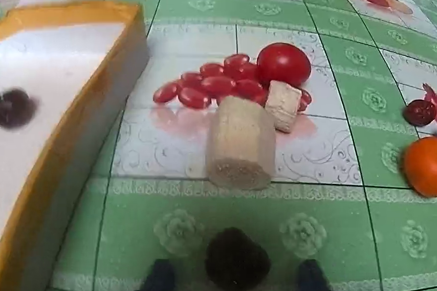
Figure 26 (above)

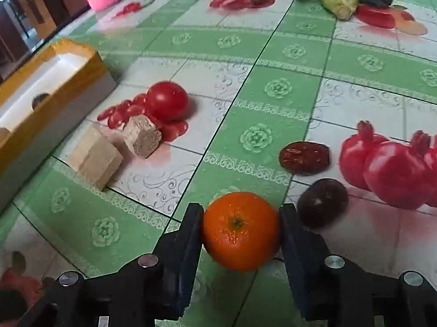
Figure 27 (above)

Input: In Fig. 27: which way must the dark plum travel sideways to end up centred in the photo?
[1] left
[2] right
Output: 1
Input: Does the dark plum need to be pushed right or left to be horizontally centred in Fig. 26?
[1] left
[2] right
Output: 2
